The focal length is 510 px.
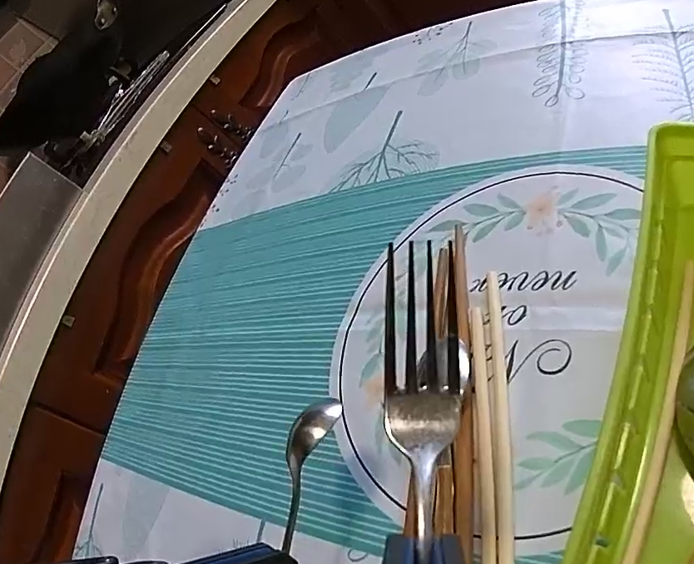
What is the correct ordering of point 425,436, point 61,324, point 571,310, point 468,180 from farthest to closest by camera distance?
point 61,324 → point 468,180 → point 571,310 → point 425,436

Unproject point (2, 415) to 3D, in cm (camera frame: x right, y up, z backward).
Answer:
(-34.8, -10.3, -41.3)

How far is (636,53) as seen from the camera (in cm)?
29.3

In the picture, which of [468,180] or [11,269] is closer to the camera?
[468,180]

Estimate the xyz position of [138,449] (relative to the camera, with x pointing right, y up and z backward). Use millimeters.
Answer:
(-169, -122, -365)

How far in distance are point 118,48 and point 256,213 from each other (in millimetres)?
554

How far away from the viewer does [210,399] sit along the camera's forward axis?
1.097ft

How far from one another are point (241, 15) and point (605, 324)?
0.699 meters

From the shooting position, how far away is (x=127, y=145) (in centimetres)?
54.8

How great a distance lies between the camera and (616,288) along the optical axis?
0.673ft

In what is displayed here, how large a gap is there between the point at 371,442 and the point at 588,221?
155 millimetres

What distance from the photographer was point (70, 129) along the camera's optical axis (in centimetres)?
76.4

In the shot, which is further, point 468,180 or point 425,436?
point 468,180

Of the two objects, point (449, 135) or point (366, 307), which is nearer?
point (366, 307)

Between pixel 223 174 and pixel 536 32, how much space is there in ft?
1.438

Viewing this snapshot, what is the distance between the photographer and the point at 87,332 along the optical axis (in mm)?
514

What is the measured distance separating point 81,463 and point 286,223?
1.156 feet

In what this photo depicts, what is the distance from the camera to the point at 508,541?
6.53 inches

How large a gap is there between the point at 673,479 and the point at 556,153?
19.8cm

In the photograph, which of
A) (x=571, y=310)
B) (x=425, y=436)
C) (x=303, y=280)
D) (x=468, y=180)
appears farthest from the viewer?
(x=303, y=280)

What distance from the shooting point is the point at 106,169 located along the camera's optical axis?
1.735 feet

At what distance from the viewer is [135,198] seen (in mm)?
568

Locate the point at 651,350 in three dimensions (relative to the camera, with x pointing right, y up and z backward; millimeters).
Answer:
(108, -20, -157)
